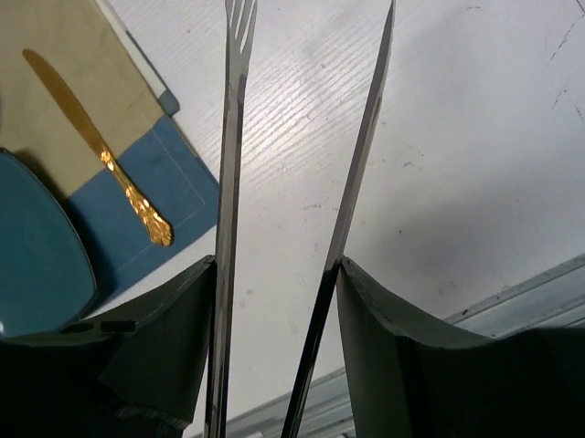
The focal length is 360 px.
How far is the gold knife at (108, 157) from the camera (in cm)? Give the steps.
Actual span ≈ 21.9 cm
Edge pixels: (35, 52), (169, 245)
Span in pixels = √((169 - 35)² + (245 - 52)²) = 235 px
Depth = focal length × actual span / span in pixels = 360 × 21.9 / 235 = 33.5 cm
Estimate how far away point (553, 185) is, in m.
0.26
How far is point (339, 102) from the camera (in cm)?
28.5
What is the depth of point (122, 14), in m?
0.31
